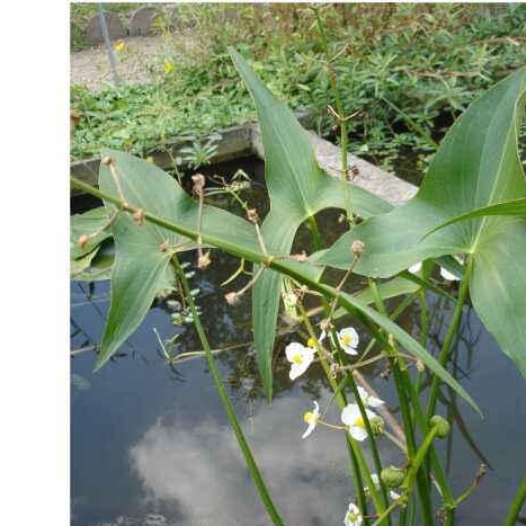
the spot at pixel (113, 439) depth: 1.31 m
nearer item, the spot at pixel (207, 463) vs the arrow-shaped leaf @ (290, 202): The arrow-shaped leaf @ (290, 202)
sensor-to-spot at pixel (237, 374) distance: 1.43 m
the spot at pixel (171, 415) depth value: 1.35 m
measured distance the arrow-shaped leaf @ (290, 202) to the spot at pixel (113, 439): 0.50 m
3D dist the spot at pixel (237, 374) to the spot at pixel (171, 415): 0.12 m
